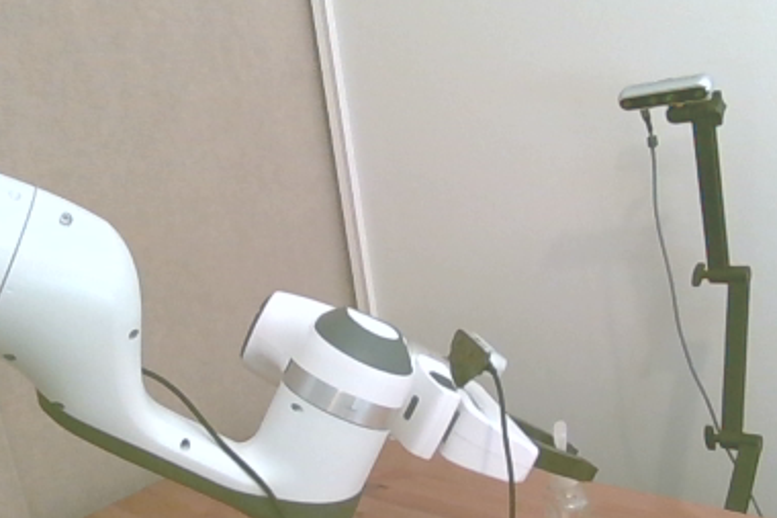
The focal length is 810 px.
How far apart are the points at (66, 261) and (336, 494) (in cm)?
26.3
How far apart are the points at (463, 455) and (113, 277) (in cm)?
32.1
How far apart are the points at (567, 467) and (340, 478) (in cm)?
25.5
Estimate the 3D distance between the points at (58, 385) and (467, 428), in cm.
31.8
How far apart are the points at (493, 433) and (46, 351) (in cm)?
35.0
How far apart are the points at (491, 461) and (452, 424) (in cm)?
4.4
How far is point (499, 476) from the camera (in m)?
0.674
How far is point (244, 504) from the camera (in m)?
0.590
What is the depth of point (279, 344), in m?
0.649
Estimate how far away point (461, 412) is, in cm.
67.2
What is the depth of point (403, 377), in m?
0.623
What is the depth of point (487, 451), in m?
0.669
